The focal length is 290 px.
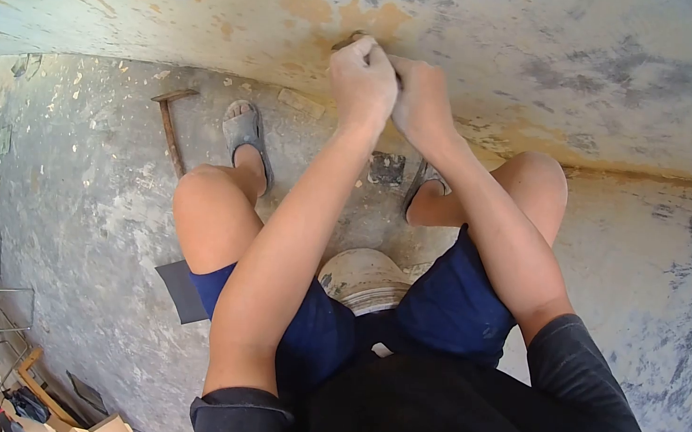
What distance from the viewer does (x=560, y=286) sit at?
27.9cm

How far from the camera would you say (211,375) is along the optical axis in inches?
8.63

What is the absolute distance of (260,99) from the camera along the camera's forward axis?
0.751m

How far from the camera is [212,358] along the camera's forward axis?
238mm

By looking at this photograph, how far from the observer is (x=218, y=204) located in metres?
0.277

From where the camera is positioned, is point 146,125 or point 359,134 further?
point 146,125

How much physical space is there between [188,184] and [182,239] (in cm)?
6.3

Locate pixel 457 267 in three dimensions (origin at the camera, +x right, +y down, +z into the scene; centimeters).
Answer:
(16.3, 7.7, 40.1)

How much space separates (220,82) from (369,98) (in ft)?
2.182

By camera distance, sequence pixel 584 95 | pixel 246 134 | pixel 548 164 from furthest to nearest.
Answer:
pixel 246 134 > pixel 548 164 > pixel 584 95

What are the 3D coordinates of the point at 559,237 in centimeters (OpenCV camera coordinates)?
(54.2, 6.6, 59.5)

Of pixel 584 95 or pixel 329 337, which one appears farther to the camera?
pixel 329 337

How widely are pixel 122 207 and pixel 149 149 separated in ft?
0.773

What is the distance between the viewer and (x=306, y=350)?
1.149ft

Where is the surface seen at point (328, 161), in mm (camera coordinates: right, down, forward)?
(-16, -49, 262)

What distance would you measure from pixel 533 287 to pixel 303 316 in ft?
0.954

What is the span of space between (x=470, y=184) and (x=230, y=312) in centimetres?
27.6

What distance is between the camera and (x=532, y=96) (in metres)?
0.318

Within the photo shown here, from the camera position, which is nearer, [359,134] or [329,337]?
[359,134]

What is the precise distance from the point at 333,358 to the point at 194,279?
0.686 feet

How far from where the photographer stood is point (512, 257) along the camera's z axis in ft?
0.968

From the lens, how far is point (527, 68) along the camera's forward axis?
10.00 inches

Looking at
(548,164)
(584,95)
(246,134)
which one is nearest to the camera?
(584,95)
